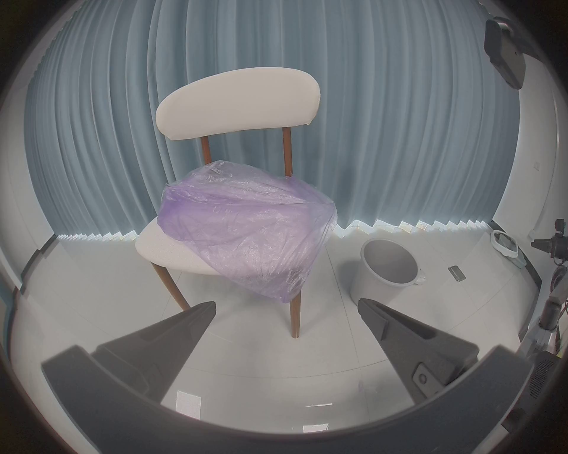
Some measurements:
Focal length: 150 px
Tell me if the point at (322, 264) is nearer to the camera than 31 cm.
A) No
B) Yes
A
Please report the distance between the lens and the point at (335, 340).
A) 46.0 cm
B) 100.3 cm
A
Tell me the distance from the viewpoint to the point at (401, 121).
A) 53.2 cm
B) 11.3 cm
C) 24.6 cm
A
The point at (254, 352) and the point at (325, 159): which is further from the camera?
A) the point at (325, 159)
B) the point at (254, 352)
A
Distance of the point at (411, 177) from the lens?
A) 45.0 cm
B) 115.8 cm
C) 28.1 cm
D) 72.2 cm
D
Depth of the point at (153, 179) from the viewer?
A) 280.0 cm
B) 569.5 cm
C) 137.7 cm
D) 67.7 cm
D
